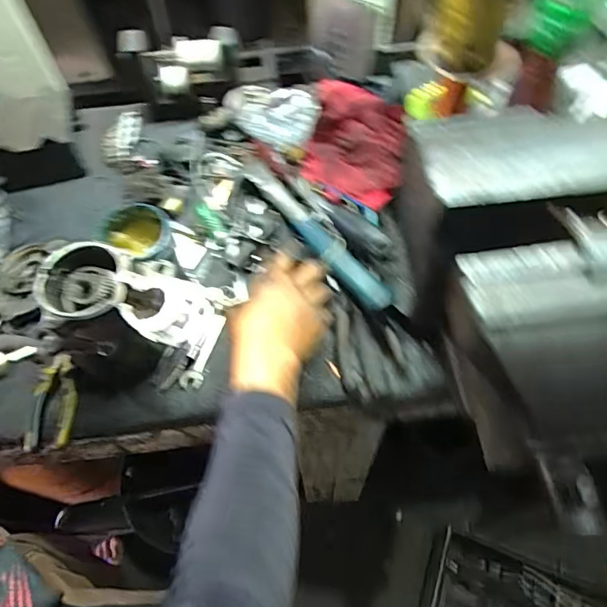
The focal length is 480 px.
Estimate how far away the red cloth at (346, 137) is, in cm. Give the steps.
Edges: (354, 84), (333, 200)
Physical span ~ 15.9 cm
Apparent span = sqrt((354 - 333)**2 + (200 - 84)**2) = 118 px
Distance = focal length * physical span / apparent span = 480 * 15.9 / 118 = 64.7 cm
